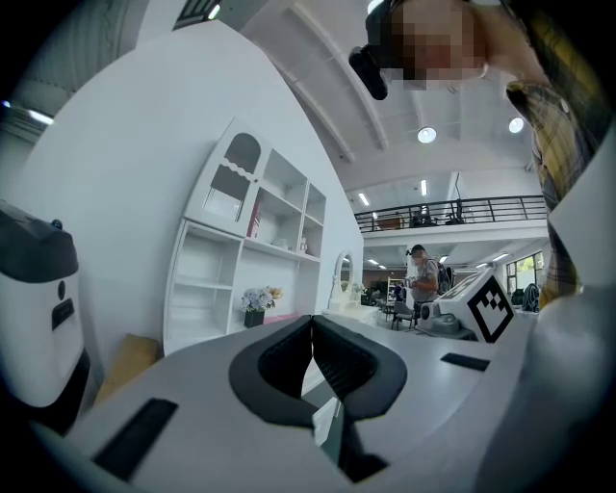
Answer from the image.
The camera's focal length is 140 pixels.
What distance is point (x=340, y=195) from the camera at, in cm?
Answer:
Roughly 214.4cm
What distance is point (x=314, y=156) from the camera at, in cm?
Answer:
Roughly 163.2cm
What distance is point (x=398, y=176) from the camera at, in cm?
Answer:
Roughly 418.7cm
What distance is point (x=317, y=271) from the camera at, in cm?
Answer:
Roughly 119.5cm
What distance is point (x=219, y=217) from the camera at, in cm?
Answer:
Roughly 57.9cm
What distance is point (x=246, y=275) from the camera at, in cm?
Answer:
Roughly 93.9cm
